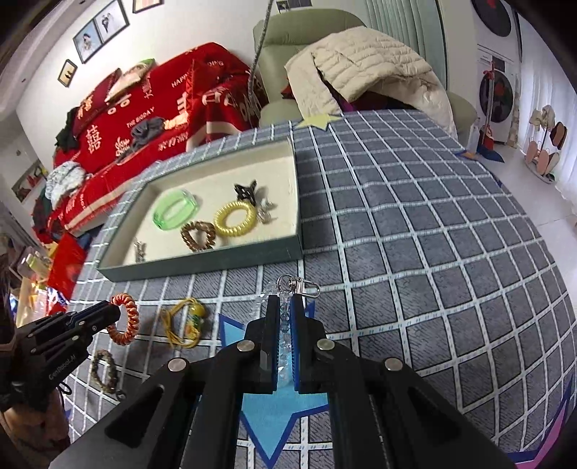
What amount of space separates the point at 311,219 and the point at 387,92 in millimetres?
627

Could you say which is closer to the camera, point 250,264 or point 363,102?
point 250,264

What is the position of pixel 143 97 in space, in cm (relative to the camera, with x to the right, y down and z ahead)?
(-108.1, -116.2, 117.9)

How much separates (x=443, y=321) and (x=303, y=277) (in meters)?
0.13

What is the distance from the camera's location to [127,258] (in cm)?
28.5

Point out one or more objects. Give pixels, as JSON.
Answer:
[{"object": "clear bead strand", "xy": [284, 328]}]

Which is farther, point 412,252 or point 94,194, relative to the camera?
point 94,194

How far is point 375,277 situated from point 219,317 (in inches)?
5.67

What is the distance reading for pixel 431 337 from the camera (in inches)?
5.25

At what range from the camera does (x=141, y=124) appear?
1.13 m

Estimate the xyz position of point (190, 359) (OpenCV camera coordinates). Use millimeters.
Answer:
(-82, 102, 170)

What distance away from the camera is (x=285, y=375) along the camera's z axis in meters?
0.14

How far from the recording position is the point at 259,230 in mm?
248

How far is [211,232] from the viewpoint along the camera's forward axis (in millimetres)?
239

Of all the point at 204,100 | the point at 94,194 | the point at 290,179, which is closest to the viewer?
the point at 290,179

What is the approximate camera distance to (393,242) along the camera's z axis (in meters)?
0.20

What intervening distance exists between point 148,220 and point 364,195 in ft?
1.11

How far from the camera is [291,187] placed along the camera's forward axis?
28.5cm
